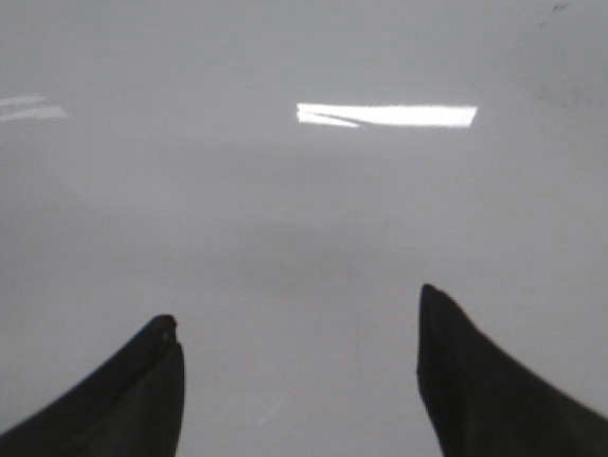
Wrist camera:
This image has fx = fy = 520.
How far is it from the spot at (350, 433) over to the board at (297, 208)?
171 mm
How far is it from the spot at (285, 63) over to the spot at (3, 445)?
315 mm
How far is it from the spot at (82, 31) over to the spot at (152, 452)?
337 mm
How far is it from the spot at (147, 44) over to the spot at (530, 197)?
279 mm
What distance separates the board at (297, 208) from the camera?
366 mm
